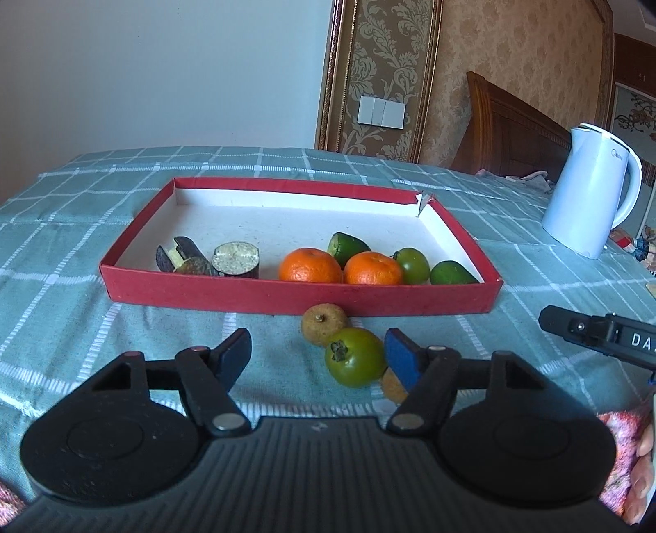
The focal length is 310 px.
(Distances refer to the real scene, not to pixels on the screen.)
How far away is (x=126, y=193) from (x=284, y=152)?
1.112 feet

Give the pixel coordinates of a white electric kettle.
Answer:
(591,193)

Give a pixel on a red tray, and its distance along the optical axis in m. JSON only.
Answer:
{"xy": [287, 295], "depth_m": 0.197}

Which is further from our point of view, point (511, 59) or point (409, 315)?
point (511, 59)

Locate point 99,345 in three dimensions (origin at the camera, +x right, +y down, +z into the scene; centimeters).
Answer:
(-14.4, 5.7, 15.7)

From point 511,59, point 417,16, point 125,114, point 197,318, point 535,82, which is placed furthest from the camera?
point 535,82

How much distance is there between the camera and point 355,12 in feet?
2.165

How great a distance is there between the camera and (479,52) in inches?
36.64

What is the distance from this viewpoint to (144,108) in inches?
26.39

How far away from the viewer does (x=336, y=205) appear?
365mm

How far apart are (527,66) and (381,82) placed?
40.17 inches

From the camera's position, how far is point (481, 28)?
0.868m

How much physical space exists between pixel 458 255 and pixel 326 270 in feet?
0.545

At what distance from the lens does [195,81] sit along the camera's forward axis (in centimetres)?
68.6

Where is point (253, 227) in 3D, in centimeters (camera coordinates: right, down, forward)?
(-6.6, -3.2, 30.8)

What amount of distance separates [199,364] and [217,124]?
0.840 m

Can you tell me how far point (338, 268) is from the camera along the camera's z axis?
8.39 inches

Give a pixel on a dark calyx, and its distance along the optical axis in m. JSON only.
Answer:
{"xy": [339, 351], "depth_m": 0.155}

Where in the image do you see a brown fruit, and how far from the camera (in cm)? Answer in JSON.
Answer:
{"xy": [324, 324], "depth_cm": 17.9}

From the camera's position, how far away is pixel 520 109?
1098mm

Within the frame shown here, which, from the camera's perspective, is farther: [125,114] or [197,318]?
[125,114]
